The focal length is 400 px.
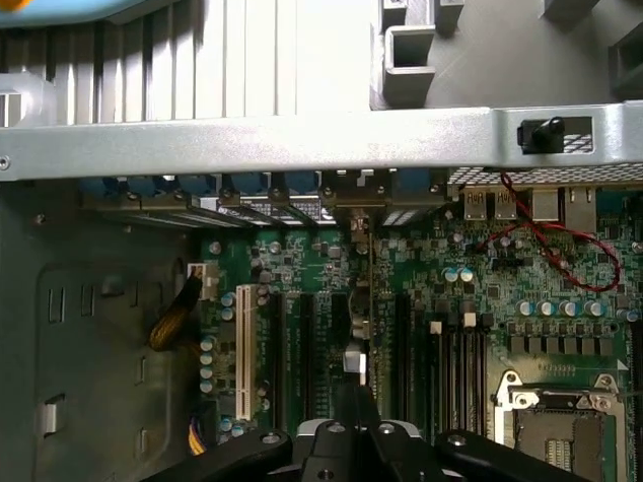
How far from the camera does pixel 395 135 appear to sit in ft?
0.375

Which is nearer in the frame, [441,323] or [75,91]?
[441,323]

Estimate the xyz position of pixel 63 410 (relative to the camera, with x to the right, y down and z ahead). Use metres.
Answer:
(-0.104, 0.068, 0.158)

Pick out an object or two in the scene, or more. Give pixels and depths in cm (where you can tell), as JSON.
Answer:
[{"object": "green motherboard", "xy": [485, 291], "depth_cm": 25.5}, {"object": "gpu", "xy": [361, 301]}]

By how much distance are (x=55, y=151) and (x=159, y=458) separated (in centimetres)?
18.9

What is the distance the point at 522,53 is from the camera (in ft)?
0.893

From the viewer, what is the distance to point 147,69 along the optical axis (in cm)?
31.1

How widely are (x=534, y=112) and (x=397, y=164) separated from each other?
0.134 feet

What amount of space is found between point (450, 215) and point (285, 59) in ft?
0.548

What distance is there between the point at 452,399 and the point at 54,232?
0.235 metres

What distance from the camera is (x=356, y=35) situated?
289mm

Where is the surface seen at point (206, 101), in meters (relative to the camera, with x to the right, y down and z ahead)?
(-0.087, -0.105, 0.302)

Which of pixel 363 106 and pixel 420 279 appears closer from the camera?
pixel 420 279

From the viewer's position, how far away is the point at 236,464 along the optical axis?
8.9 centimetres

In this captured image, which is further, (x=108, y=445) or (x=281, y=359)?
(x=281, y=359)

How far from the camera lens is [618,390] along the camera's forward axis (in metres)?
0.243

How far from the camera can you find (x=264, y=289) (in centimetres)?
26.0

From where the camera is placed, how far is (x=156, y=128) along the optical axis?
0.121m
